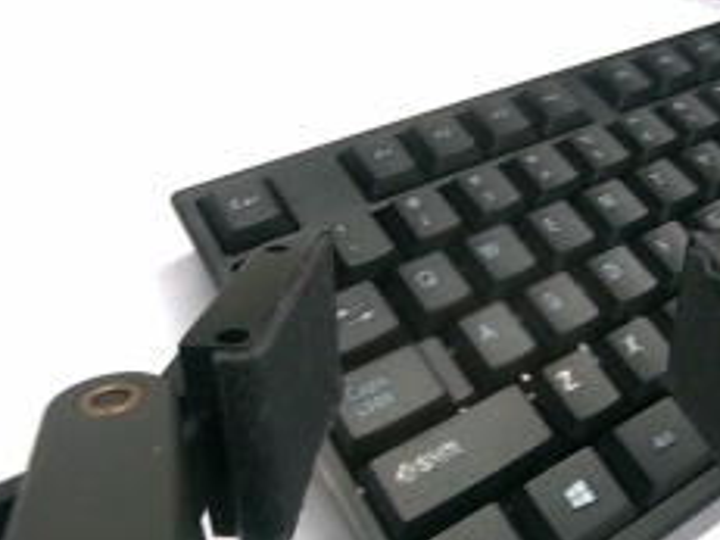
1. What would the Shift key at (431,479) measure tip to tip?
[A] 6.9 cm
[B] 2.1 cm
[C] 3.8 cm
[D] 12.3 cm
C
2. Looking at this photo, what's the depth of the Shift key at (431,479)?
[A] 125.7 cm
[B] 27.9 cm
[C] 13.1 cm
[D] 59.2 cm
C
